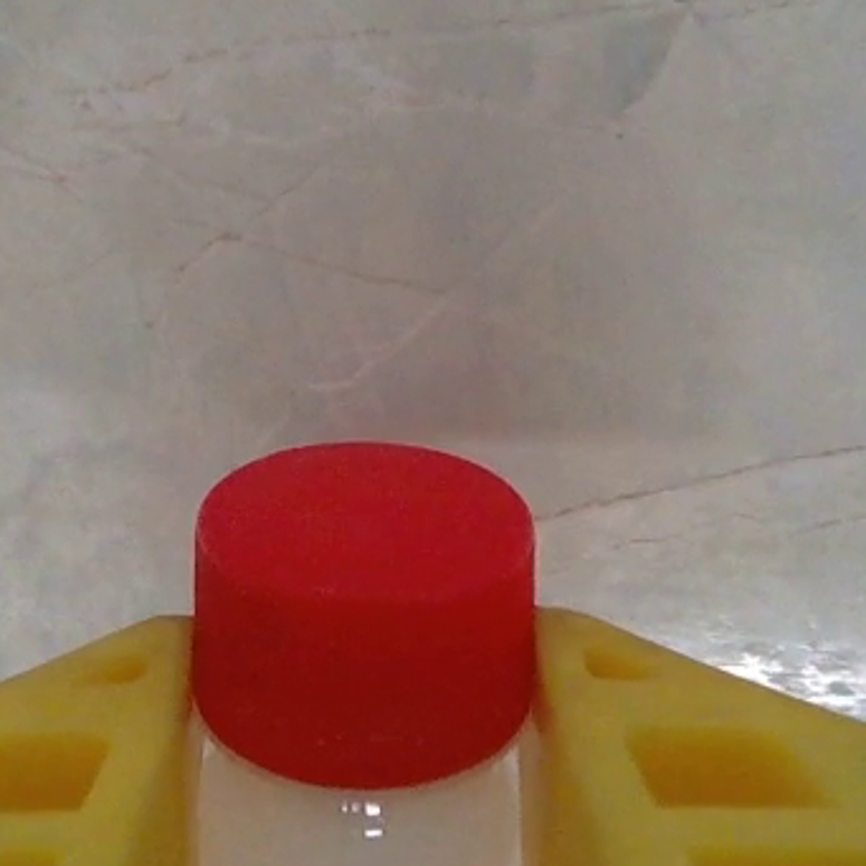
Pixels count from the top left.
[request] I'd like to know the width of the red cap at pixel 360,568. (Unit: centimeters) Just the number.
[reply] 2.8
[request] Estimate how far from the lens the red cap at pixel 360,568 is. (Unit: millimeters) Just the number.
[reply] 80
